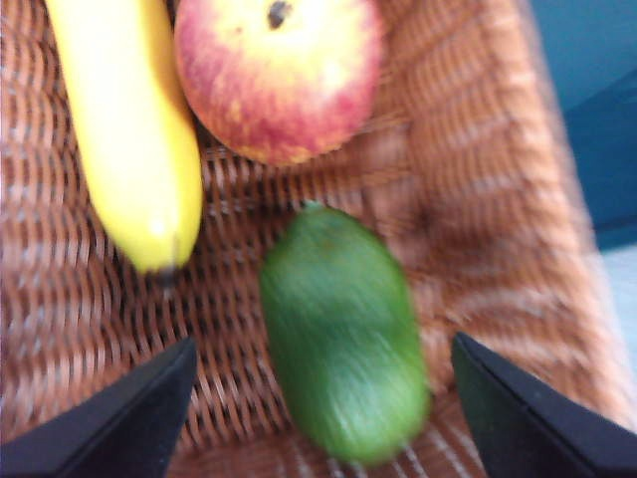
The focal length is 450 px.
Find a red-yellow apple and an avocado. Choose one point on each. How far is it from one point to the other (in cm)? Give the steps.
Red-yellow apple: at (278, 75), depth: about 13.5 cm
Avocado: at (343, 333), depth: about 13.5 cm
Gap in the image plane: about 7.9 cm
Depth gap = 13.5 - 13.5 = 0.0 cm
Distance = sqrt(gap in the image plane^2 + depth gap^2) = sqrt(7.9^2 + 0.0^2) = 7.9 cm
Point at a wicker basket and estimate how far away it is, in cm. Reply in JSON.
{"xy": [479, 199], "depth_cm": 16.6}
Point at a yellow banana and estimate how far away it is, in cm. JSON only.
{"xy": [130, 129], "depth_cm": 15.2}
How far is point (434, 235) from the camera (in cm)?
19.1
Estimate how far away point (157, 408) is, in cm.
9.9
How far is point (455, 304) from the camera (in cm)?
18.6
